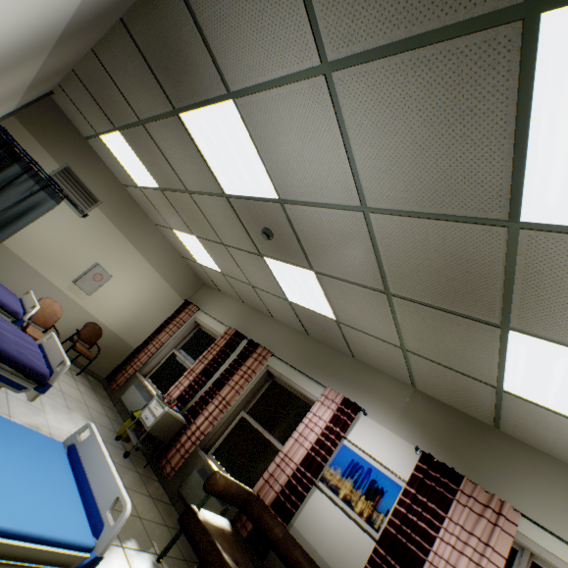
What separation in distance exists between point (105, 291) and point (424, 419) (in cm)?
655

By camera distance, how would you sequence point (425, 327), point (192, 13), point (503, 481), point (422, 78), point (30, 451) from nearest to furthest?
point (422, 78) → point (30, 451) → point (192, 13) → point (425, 327) → point (503, 481)

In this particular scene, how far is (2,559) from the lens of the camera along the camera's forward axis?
139 centimetres

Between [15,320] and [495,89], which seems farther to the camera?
[15,320]

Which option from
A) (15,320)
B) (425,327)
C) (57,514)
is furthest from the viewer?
(15,320)

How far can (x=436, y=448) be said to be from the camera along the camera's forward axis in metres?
3.75

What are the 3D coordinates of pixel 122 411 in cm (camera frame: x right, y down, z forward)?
(-324, 256, 630)

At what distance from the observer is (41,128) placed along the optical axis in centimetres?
552

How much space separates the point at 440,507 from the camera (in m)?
3.26

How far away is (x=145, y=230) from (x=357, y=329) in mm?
5346

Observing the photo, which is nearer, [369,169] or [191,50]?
[369,169]

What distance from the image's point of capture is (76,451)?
2.29 m

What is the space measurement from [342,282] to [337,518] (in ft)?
9.14

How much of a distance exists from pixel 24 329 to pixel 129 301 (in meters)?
2.79

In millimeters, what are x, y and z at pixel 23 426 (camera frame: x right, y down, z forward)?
(-1783, 972, 2151)

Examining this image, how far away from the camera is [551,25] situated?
1164 mm

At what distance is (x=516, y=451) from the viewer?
135 inches

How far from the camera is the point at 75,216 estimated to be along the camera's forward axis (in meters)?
6.16

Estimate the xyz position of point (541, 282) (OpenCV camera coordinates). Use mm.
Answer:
(1593, -12, 1930)

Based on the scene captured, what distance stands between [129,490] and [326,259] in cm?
376

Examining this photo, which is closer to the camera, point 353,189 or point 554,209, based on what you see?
point 554,209

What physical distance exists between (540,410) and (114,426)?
605 cm

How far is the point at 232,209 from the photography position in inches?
158
